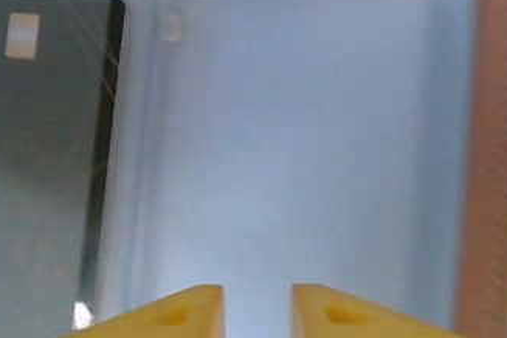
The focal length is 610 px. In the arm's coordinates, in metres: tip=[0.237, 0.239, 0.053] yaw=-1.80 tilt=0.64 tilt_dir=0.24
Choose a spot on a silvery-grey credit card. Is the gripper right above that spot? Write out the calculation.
Silvery-grey credit card: at (2, 239)
Going straight down, the gripper lands at: (311, 273)
Error right in the image: about -0.077 m
Error up in the image: about 0.004 m
Image right, in the arm's axes = (cos(yaw), sin(yaw)) = (cos(-1.80), sin(-1.80)) = (-0.227, -0.974)
Image up, in the arm's axes = (-sin(yaw), cos(yaw)) = (0.974, -0.227)
Move = error right * image right + error up * image up = -0.077 * (-0.227, -0.974) + 0.004 * (0.974, -0.227) = (0.021, 0.074) m
New position = tip + move = (0.237, 0.239) + (0.021, 0.074) = (0.258, 0.313) m
Distance to move = sqrt(0.021^2 + 0.074^2) = 0.077 m
Lined up (within 0.02 m)? 0.077 >= 0.02, so no
